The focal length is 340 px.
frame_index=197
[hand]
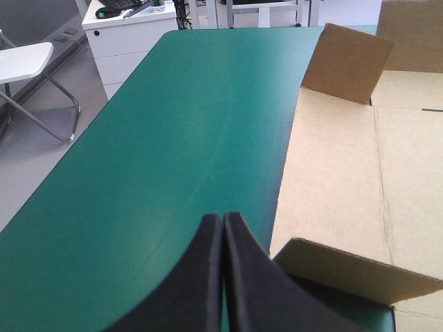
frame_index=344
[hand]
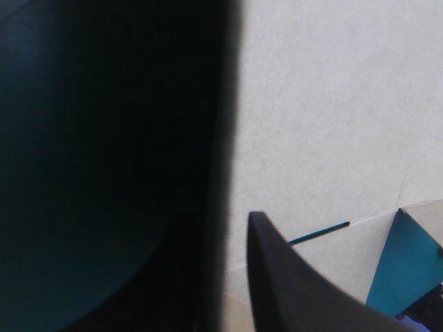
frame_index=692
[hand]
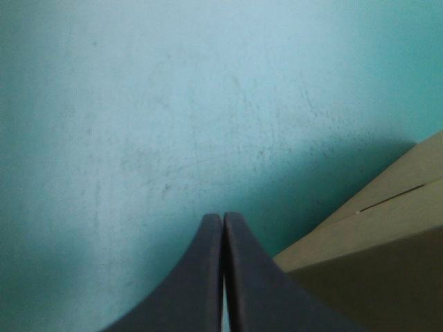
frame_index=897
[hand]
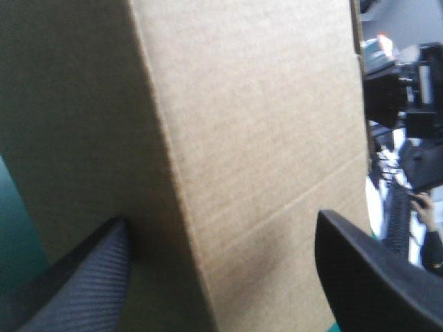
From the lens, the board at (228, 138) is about 115 millimeters away.
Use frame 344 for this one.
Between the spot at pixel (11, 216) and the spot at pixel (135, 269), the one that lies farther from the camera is the spot at pixel (135, 269).
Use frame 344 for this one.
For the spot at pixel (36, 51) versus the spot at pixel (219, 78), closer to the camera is the spot at pixel (36, 51).
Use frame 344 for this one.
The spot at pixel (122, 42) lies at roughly 124 millimeters from the camera.
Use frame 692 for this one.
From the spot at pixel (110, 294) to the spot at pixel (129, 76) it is 187 millimeters.
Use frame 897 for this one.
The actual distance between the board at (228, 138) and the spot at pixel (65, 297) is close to 65 millimeters.
